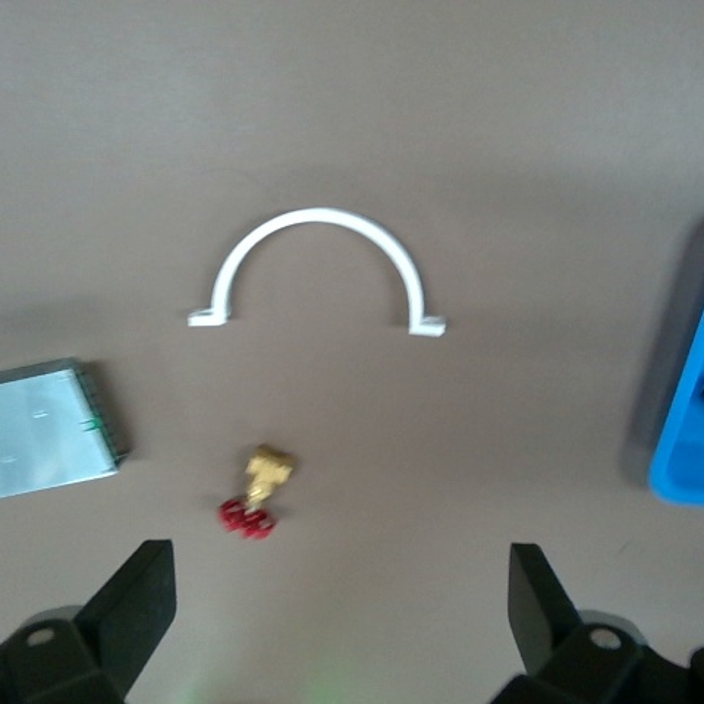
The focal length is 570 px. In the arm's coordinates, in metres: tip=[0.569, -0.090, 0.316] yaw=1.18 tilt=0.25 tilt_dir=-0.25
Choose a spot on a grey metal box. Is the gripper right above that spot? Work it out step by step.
Grey metal box: pixel (18, 431)
Going straight down, the gripper lands at: (349, 306)
Offset right in the picture ≈ -0.270 m
Offset up in the picture ≈ -0.088 m
Picture right, in the arm's axes = (cos(yaw), sin(yaw)) = (cos(1.18), sin(1.18)) = (0.381, 0.925)
Picture up, in the arm's axes = (-sin(yaw), cos(yaw)) = (-0.925, 0.381)
Move = offset right × picture right + offset up × picture up = -0.270 × (0.381, 0.925) + (-0.088) × (-0.925, 0.381) = (-0.021, -0.283) m
Target = tip + move = (0.569, -0.090) + (-0.021, -0.283) = (0.548, -0.373) m
Length of the move = √((-0.021)² + (-0.283)²) = 0.284 m
Lined up (within 0.02 m)? 0.284 ≥ 0.02, so no
